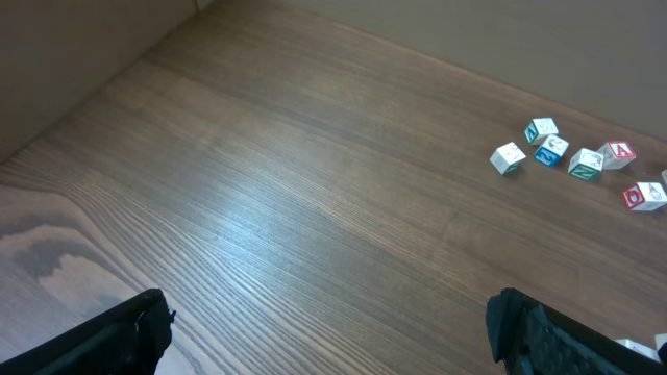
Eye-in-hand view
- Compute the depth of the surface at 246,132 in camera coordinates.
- The surface at 246,132 sits about 546 millimetres away.
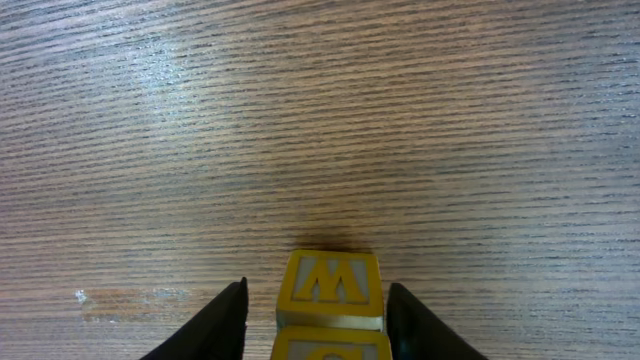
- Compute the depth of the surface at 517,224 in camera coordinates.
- The surface at 517,224 sits about 104 millimetres away.
